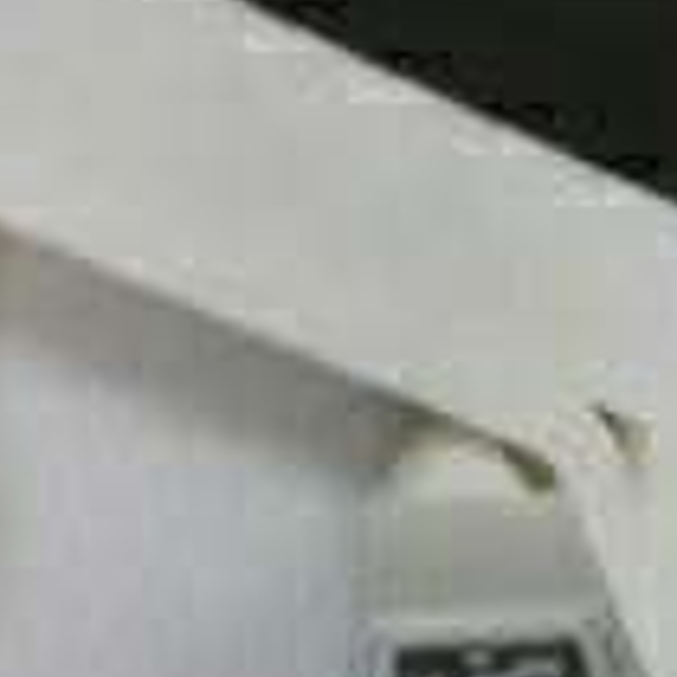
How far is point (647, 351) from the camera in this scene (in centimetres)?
16.0

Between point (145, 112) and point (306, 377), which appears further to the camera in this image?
point (306, 377)

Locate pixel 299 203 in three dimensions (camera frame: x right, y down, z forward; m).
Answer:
(-0.006, -0.012, 0.160)

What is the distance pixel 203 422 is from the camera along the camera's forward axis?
189 millimetres

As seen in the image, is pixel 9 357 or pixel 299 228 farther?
pixel 9 357

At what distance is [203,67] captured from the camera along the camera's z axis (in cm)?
16.0

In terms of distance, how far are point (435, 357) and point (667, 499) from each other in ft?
0.133

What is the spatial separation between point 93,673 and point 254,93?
0.072 m

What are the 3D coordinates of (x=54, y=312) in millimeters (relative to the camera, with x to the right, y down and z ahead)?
(-50, -2, 189)

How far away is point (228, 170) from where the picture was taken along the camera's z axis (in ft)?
0.527

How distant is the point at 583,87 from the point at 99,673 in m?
0.108

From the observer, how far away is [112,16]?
0.160 meters

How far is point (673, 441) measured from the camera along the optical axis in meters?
0.160

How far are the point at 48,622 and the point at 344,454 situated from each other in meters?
0.056

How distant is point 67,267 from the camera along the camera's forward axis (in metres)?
0.188

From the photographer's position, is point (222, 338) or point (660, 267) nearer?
point (660, 267)

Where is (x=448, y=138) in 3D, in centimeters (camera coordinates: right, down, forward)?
(1.7, -1.8, 15.9)

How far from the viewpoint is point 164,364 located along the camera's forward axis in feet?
0.619

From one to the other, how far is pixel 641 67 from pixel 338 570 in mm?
77

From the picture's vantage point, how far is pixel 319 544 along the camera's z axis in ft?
0.621
